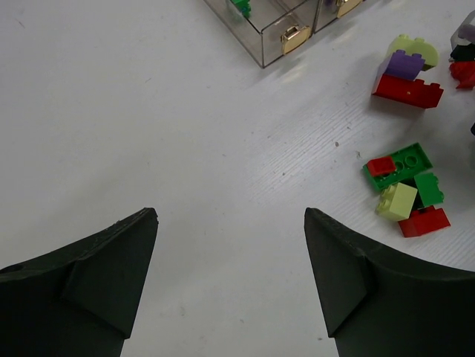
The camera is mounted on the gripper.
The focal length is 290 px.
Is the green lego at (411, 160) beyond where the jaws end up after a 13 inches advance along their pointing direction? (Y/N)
N
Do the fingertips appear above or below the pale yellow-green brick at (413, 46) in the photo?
below
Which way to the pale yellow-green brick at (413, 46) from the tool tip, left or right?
right
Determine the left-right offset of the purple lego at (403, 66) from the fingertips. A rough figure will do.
7 inches to the right
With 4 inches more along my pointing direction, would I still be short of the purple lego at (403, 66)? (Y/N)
Y
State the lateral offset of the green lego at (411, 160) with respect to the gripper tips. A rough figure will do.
8 inches to the right
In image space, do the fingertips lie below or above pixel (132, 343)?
above
